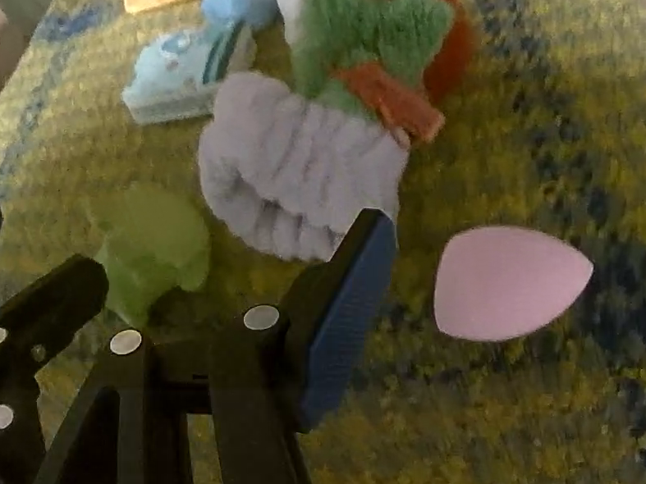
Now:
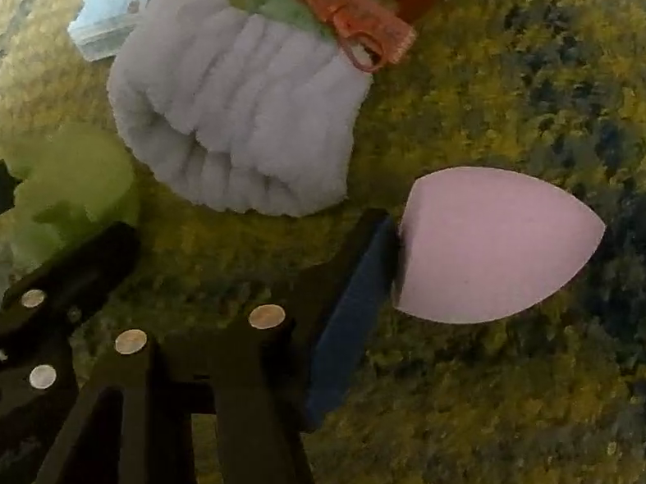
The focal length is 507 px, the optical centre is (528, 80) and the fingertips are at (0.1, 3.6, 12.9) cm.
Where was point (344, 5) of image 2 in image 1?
[388, 96]
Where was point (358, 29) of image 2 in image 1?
[400, 115]
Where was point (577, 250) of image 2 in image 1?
[573, 285]
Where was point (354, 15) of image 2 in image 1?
[396, 104]
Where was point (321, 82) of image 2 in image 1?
[373, 158]
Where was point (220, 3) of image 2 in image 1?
[284, 91]
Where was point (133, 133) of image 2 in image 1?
[217, 197]
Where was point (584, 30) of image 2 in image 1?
[578, 111]
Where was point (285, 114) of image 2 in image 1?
[347, 183]
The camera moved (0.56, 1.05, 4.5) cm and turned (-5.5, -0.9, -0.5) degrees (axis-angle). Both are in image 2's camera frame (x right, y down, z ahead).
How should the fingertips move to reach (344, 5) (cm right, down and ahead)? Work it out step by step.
Match in image 1: (388, 96)
Lens distortion: too large to triangulate
Depth ≈ 15.0 cm
Right of the camera ≈ -5.8 cm
Down from the camera ≈ -2.3 cm
Offset = (right, down, depth) − fingertips = (-5.8, -2.3, 15.0) − (0.1, 3.6, 12.9) = (-5.9, -5.9, 2.1) cm
Between the fingers? no
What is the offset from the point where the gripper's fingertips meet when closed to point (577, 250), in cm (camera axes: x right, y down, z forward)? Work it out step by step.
Match in image 1: (573, 285)
Lens distortion: too large to triangulate
Depth ≈ 11.2 cm
Right of the camera = (x − centre x) × depth ÷ focal length = (577 − 528) × 11.2 ÷ 507 = 1.1 cm
Down from the camera = (y − centre y) × depth ÷ focal length = (250 − 80) × 11.2 ÷ 507 = 3.8 cm
Offset = (right, down, depth) − fingertips = (1.1, 3.8, 11.2) − (0.1, 3.6, 12.9) = (1.0, 0.2, -1.7) cm
Between the fingers? yes
